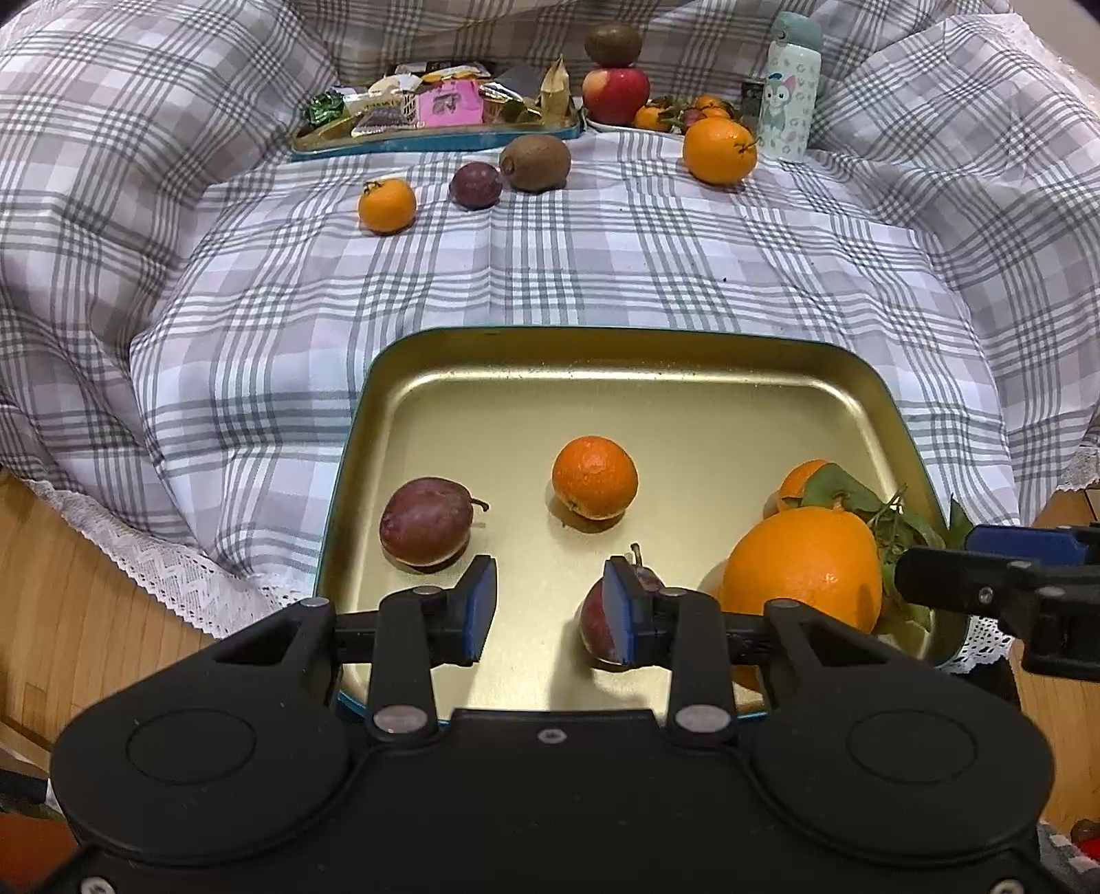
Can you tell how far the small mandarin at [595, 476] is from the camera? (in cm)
22.3cm
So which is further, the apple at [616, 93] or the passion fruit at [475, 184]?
the apple
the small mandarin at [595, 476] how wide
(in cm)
4.0cm
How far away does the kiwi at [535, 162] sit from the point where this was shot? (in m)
0.367m
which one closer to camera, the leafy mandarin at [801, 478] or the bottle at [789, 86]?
the leafy mandarin
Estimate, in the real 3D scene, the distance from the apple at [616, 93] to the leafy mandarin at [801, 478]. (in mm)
456mm
